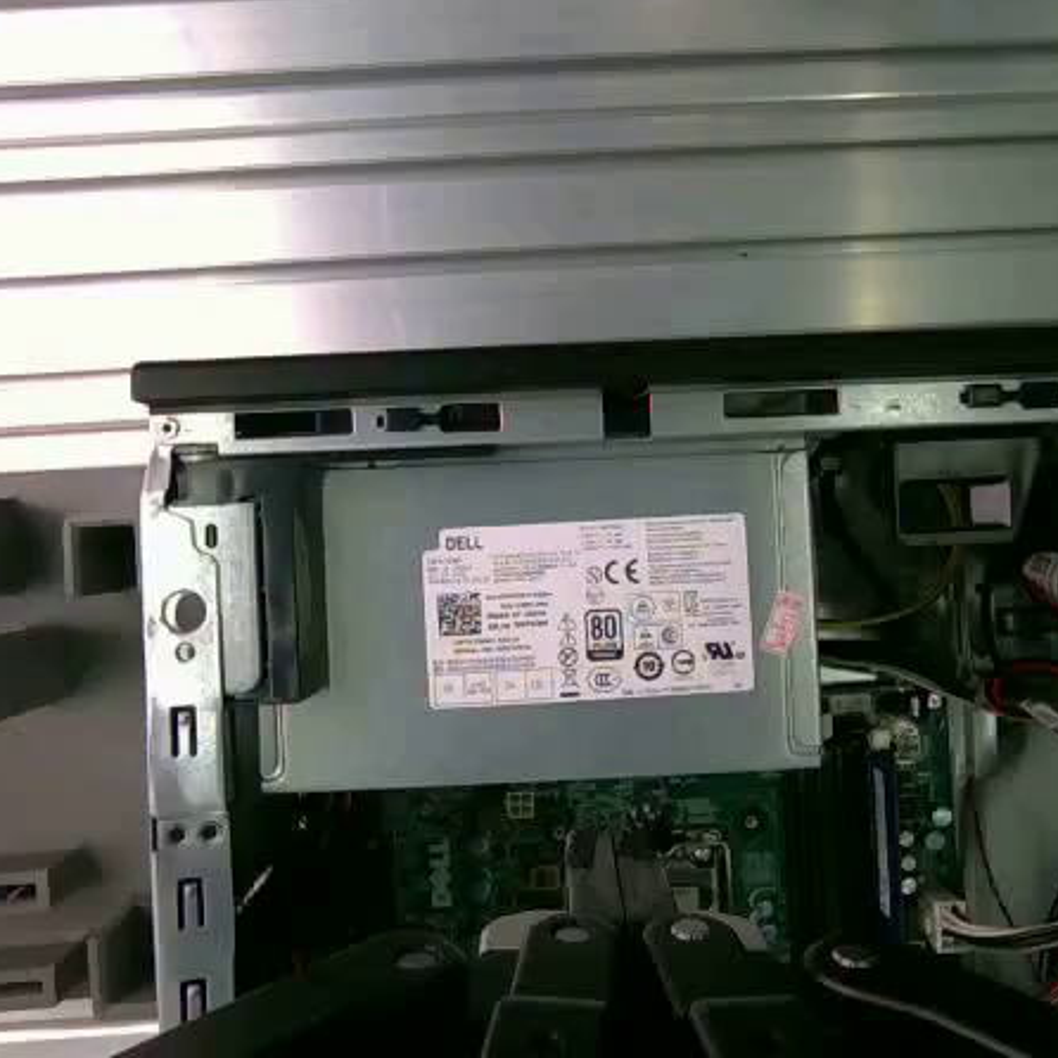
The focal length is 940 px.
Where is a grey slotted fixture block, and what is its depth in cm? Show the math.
Location: (27, 976)
Edge pixels: (19, 944), (24, 1008)
Span in the image = sqrt((24 - 19)^2 + (1008 - 944)^2) = 64 px
Physical span: about 2.3 cm
Distance = focal length * physical span / span in the image = 940 * 2.3 / 64 = 33.8 cm
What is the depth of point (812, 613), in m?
0.224
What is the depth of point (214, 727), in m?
0.208
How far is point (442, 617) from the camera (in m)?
0.222
